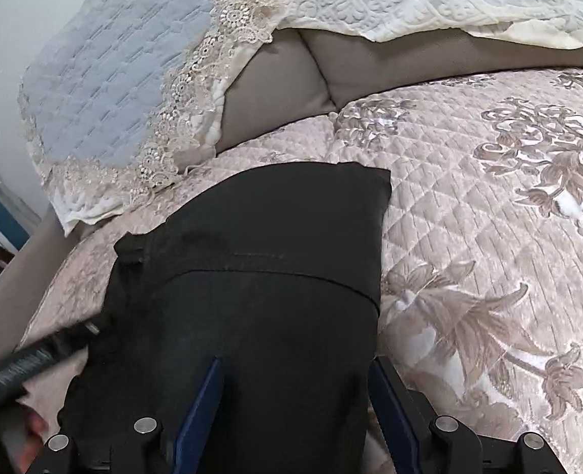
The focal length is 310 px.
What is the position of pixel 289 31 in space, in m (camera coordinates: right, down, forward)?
(-0.004, -0.322, 0.413)

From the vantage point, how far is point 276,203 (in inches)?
7.68

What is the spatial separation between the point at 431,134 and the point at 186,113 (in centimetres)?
37.2

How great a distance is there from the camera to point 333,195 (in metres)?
0.205

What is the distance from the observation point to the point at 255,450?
0.312 feet

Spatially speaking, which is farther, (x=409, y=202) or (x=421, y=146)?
(x=421, y=146)

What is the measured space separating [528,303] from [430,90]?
0.336m

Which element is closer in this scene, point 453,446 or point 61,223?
point 453,446

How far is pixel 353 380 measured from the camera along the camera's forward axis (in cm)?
12.1

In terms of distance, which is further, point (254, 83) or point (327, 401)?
point (254, 83)

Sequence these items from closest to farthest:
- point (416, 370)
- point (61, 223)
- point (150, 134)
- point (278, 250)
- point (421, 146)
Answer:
point (416, 370) < point (278, 250) < point (421, 146) < point (150, 134) < point (61, 223)

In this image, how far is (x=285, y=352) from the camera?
0.408 ft

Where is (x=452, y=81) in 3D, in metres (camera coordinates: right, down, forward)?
(0.215, -0.222, 0.354)

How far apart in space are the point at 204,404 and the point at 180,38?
52.0cm

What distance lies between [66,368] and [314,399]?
0.341 m

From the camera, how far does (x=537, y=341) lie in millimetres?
109

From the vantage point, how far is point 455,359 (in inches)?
4.98

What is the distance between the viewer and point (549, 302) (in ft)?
0.384

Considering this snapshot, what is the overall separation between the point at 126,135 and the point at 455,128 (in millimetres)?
525

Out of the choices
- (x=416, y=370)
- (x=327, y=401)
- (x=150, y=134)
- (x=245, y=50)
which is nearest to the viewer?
(x=327, y=401)

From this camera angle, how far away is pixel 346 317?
14.0 cm

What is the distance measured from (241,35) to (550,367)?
50.7 cm

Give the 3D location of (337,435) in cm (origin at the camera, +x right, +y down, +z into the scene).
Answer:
(1.8, 7.6, 10.3)
